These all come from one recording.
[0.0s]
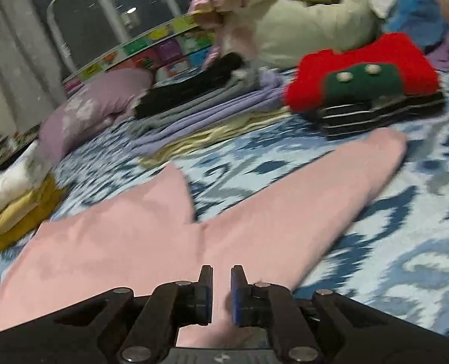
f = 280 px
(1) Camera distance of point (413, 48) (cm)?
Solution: about 28.9 cm
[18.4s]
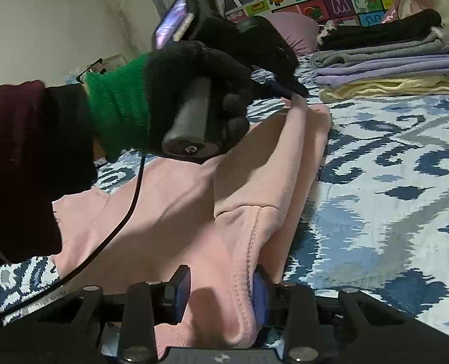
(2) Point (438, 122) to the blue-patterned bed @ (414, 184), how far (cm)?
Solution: about 13.2 cm
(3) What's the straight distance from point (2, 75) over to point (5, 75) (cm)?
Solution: about 2.2 cm
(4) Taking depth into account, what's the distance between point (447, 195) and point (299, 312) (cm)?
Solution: about 15.5 cm
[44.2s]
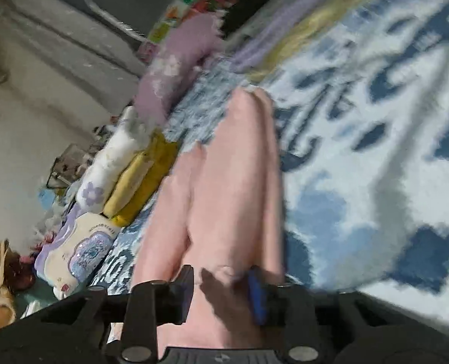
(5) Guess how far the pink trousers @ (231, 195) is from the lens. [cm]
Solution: about 20.1 cm
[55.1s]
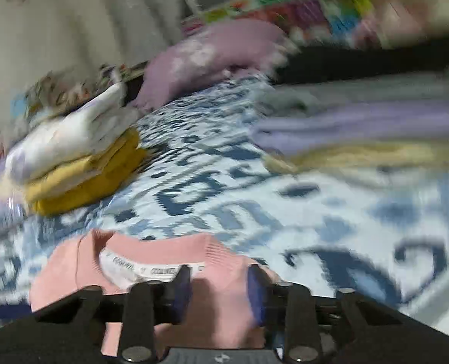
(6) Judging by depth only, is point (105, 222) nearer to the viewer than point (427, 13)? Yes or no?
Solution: yes
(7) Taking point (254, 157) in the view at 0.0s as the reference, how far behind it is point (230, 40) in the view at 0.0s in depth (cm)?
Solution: about 50.2 cm
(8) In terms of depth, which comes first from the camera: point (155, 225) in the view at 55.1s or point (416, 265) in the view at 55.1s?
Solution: point (416, 265) in the view at 55.1s
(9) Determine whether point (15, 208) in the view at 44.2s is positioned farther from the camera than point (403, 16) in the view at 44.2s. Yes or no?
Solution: yes
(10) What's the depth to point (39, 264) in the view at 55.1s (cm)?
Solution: about 28.5 cm
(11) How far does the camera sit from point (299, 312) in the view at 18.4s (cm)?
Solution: about 7.3 cm
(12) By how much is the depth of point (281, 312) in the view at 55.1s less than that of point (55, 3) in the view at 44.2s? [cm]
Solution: 137.8 cm
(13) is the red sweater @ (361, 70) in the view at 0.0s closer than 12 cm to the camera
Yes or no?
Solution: no
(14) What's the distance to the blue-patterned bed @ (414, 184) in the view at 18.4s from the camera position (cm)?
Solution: about 17.7 cm
